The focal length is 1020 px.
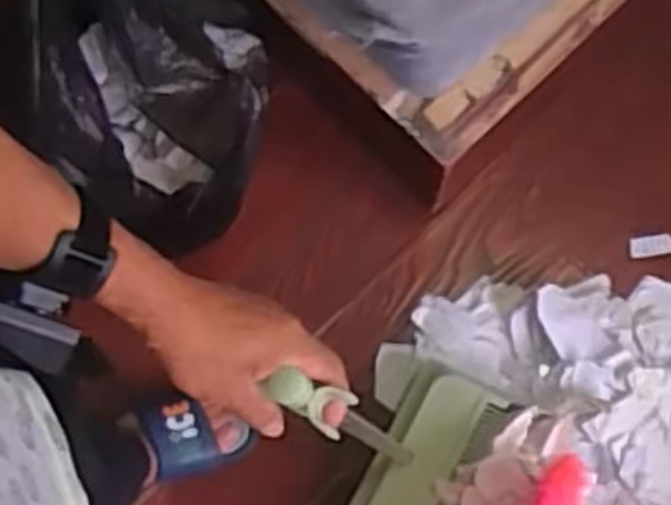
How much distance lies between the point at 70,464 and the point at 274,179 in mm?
893

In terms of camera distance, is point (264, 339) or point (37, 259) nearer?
point (37, 259)

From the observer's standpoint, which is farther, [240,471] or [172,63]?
[240,471]

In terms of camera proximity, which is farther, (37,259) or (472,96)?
(472,96)

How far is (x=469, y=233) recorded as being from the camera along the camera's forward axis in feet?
4.69

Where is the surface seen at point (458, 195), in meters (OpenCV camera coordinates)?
(0.171, -0.080, 1.429)

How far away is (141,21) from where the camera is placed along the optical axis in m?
1.18

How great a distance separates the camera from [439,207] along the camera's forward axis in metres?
1.41

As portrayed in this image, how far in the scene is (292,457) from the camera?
4.557 ft

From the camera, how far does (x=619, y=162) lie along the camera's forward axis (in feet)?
4.74

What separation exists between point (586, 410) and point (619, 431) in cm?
5.0

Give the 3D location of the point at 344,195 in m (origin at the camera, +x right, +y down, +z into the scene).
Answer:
(0.012, -0.080, 1.418)

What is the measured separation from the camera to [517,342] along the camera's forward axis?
4.570ft

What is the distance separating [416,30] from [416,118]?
19.2 centimetres

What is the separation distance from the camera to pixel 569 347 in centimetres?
137.0

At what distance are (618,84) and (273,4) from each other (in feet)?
1.67

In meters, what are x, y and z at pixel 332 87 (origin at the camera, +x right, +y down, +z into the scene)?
(-0.005, -0.228, 1.408)

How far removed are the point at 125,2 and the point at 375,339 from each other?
55.9 cm

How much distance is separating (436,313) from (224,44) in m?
0.46

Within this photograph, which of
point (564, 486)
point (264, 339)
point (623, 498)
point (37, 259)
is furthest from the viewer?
point (623, 498)

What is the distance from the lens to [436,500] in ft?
4.20

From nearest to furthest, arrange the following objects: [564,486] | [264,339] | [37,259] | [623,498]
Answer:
[37,259], [264,339], [564,486], [623,498]

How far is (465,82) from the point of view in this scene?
48.36 inches
